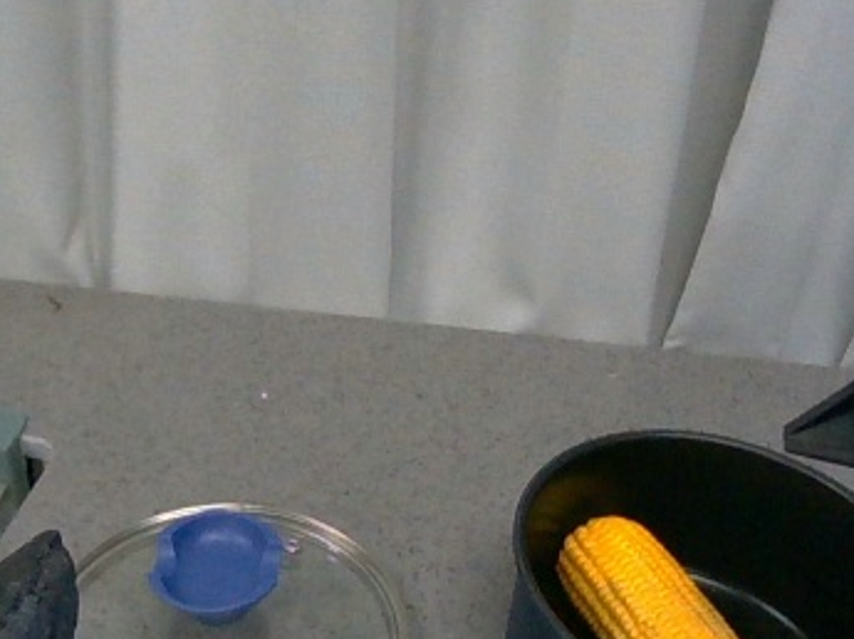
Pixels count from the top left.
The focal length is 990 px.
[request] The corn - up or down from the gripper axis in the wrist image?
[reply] down
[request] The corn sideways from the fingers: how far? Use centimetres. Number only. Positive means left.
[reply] -10.6
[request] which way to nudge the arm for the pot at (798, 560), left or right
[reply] right
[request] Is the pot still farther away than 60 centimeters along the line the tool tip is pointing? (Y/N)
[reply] N
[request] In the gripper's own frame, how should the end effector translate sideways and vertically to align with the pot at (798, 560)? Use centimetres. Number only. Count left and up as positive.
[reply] -18.3, -23.4
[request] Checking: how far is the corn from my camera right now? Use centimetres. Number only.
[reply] 40.7
